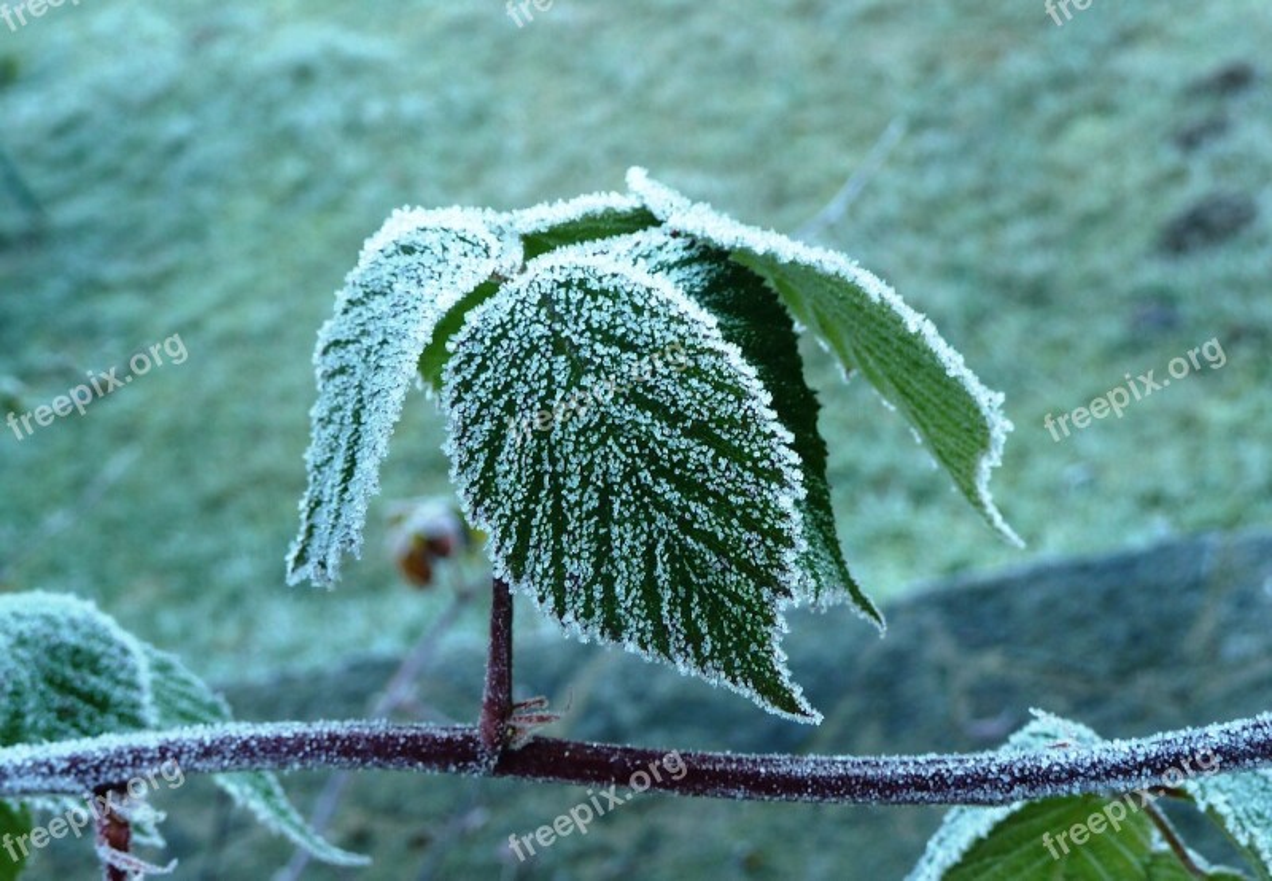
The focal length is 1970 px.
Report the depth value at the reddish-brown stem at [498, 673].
25.6 cm from the camera.
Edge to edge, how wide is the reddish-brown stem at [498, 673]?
Roughly 0.3 cm.
